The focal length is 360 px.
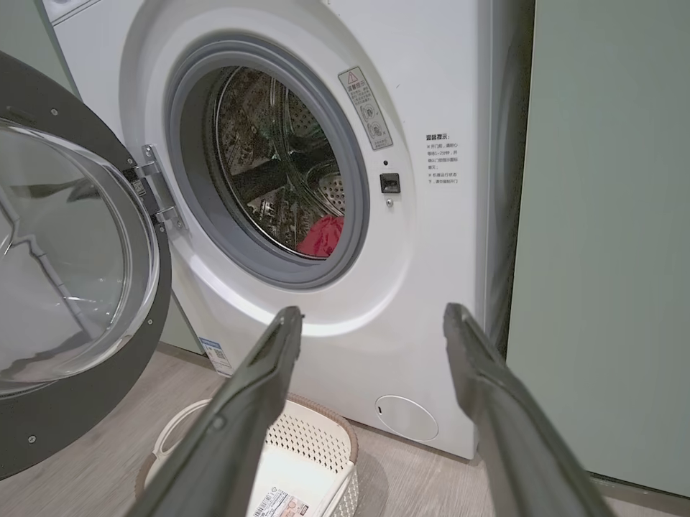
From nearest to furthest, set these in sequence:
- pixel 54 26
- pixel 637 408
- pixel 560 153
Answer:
pixel 560 153 < pixel 637 408 < pixel 54 26

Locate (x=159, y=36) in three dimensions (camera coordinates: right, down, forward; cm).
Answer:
(-22.2, -26.5, 42.2)

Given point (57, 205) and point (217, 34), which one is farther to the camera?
point (57, 205)

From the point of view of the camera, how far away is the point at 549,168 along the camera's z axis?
0.294 m

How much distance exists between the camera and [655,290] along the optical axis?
0.984 ft

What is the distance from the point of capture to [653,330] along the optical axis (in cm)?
31.8

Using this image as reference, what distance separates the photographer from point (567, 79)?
257 millimetres

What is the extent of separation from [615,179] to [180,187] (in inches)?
21.85

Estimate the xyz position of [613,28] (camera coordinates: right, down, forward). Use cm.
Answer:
(19.2, -16.6, 23.1)

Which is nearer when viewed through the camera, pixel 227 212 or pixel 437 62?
pixel 437 62

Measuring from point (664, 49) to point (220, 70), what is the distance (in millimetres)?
430

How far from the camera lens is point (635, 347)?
33.4 cm

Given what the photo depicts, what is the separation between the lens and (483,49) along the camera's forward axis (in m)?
0.270

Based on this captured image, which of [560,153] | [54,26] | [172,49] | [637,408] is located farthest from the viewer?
[54,26]

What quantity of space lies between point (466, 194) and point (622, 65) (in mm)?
151

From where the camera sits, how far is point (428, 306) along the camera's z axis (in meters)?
0.423

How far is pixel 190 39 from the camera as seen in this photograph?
1.326 feet

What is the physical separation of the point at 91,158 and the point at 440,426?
0.631 metres

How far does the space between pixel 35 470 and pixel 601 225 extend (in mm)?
1108

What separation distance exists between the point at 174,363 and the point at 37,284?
57.3cm

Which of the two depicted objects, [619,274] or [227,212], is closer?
[619,274]

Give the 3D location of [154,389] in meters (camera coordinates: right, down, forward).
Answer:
(-0.477, 0.330, 0.903)

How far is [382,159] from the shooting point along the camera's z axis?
14.56 inches
